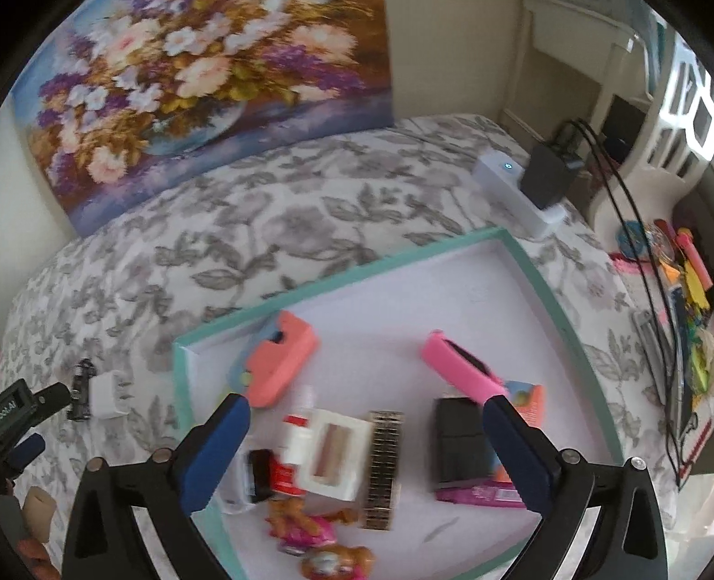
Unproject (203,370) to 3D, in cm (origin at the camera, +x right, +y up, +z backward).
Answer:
(-12.4, -6.3, -19.5)

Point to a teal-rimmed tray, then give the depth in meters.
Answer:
(560, 321), 0.176 meters

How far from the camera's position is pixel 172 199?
0.322m

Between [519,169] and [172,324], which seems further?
[519,169]

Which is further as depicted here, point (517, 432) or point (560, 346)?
point (560, 346)

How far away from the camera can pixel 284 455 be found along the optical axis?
12.9 cm

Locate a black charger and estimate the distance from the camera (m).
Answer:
[541, 184], 0.210 m

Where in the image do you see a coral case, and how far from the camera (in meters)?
(281,364), 0.175 meters

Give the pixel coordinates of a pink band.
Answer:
(464, 371)

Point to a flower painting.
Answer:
[199,88]

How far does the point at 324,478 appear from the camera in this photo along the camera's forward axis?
13.0 centimetres

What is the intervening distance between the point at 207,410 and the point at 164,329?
0.097 m

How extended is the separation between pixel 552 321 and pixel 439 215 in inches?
5.70

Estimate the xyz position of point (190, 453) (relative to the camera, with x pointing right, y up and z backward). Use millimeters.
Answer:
(-51, -47, -62)

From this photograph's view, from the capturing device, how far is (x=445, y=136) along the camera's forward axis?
1.123 feet

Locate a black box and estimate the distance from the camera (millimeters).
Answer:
[459,444], 122 millimeters

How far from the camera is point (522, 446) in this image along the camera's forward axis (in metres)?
0.067

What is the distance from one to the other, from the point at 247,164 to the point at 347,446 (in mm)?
358

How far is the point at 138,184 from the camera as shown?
0.313m

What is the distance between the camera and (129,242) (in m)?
0.292

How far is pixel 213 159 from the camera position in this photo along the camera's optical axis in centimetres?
33.3

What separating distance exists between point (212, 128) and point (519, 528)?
530mm

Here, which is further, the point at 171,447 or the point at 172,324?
the point at 172,324
